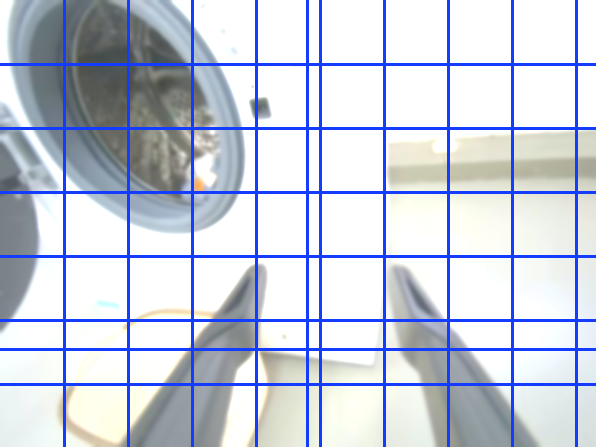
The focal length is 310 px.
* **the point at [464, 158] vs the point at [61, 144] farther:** point at [464, 158]
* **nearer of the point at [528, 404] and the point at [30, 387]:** point at [528, 404]
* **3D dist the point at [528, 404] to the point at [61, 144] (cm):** 77
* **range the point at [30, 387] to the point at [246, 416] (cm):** 55
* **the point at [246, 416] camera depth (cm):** 43
